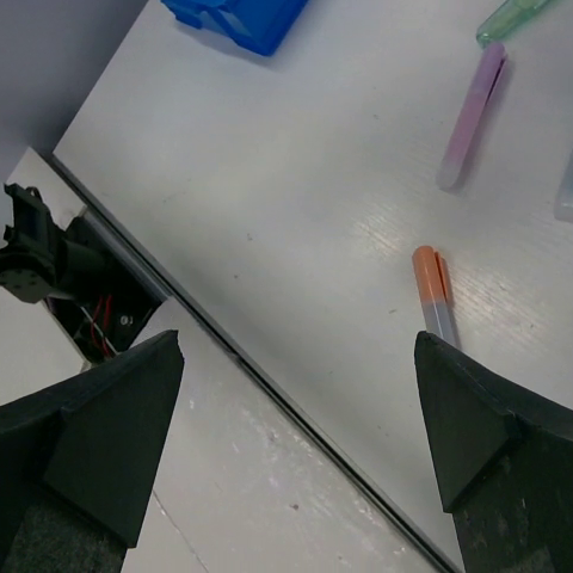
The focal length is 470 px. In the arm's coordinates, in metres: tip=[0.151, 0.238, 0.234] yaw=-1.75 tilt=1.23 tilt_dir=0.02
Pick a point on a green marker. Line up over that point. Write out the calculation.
Green marker: at (501, 18)
Spot straight below the gripper: (457, 392)
Offset right in the picture: about 0.065 m
Offset up in the picture: about 0.288 m
Picture right, in the arm's axes = (cos(yaw), sin(yaw)) = (cos(-1.75), sin(-1.75)) = (-0.178, -0.984)
Picture up, in the arm's axes = (-sin(yaw), cos(yaw)) = (0.984, -0.178)
Move = offset right * picture right + offset up * picture up = 0.065 * (-0.178, -0.984) + 0.288 * (0.984, -0.178) = (0.272, -0.115) m
Goal = tip + move = (0.151, 0.238) + (0.272, -0.115) = (0.423, 0.123) m
Distance to move = sqrt(0.272^2 + (-0.115)^2) = 0.295 m
Already lined up (within 0.02 m)? 0.295 >= 0.02, so no
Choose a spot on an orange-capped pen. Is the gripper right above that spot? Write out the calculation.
Orange-capped pen: at (430, 267)
Spot straight below the gripper: (457, 392)
Offset right in the picture: about -0.008 m
Offset up in the picture: about 0.087 m
Picture right, in the arm's axes = (cos(yaw), sin(yaw)) = (cos(-1.75), sin(-1.75)) = (-0.178, -0.984)
Picture up, in the arm's axes = (-sin(yaw), cos(yaw)) = (0.984, -0.178)
Move = offset right * picture right + offset up * picture up = -0.008 * (-0.178, -0.984) + 0.087 * (0.984, -0.178) = (0.087, -0.008) m
Goal = tip + move = (0.151, 0.238) + (0.087, -0.008) = (0.238, 0.230) m
Distance to move = sqrt(0.087^2 + (-0.008)^2) = 0.087 m
Lined up (within 0.02 m)? 0.087 >= 0.02, so no
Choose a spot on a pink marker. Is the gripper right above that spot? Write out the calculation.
Pink marker: at (493, 59)
Spot straight below the gripper: (457, 392)
Offset right in the picture: about 0.054 m
Offset up in the picture: about 0.246 m
Picture right, in the arm's axes = (cos(yaw), sin(yaw)) = (cos(-1.75), sin(-1.75)) = (-0.178, -0.984)
Picture up, in the arm's axes = (-sin(yaw), cos(yaw)) = (0.984, -0.178)
Move = offset right * picture right + offset up * picture up = 0.054 * (-0.178, -0.984) + 0.246 * (0.984, -0.178) = (0.232, -0.097) m
Goal = tip + move = (0.151, 0.238) + (0.232, -0.097) = (0.383, 0.141) m
Distance to move = sqrt(0.232^2 + (-0.097)^2) = 0.251 m
Lined up (within 0.02 m)? 0.251 >= 0.02, so no
